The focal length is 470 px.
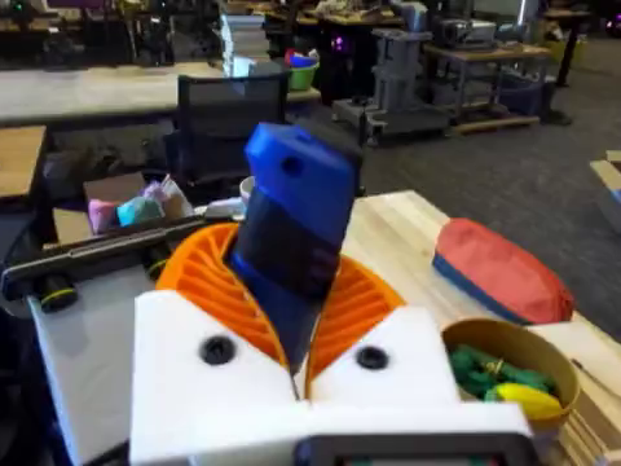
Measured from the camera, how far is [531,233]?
111.48 inches

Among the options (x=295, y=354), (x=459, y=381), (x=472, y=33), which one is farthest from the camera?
(x=472, y=33)

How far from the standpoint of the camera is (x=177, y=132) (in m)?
1.87

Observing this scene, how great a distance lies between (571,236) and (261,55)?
2.05m

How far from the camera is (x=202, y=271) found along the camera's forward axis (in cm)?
14.1

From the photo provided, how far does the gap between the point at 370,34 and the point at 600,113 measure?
276.8 centimetres

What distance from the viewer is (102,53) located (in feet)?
9.90

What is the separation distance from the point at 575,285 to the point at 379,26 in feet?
9.72

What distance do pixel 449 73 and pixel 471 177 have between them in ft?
5.16

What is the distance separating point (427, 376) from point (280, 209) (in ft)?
0.20

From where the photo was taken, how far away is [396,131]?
404.4 cm

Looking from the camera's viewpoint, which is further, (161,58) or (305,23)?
(305,23)

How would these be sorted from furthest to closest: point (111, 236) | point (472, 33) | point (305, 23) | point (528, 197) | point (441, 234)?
point (305, 23) > point (472, 33) > point (528, 197) > point (441, 234) > point (111, 236)

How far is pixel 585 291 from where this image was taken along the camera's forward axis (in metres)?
2.34

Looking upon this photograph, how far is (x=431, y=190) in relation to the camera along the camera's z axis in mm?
3305

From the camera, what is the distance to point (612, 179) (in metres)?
2.85

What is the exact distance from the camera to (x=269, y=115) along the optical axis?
1934 millimetres

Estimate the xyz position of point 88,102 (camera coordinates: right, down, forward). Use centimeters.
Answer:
(-99.3, -58.3, 207.8)

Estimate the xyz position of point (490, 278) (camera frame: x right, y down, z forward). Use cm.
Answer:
(27.0, 6.9, 71.9)

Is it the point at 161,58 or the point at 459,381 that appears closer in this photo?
the point at 459,381

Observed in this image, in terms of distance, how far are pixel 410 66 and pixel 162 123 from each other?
8.408ft

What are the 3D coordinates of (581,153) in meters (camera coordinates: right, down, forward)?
(2.274, -0.671, 4.038)

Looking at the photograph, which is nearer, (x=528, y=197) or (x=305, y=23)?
(x=528, y=197)
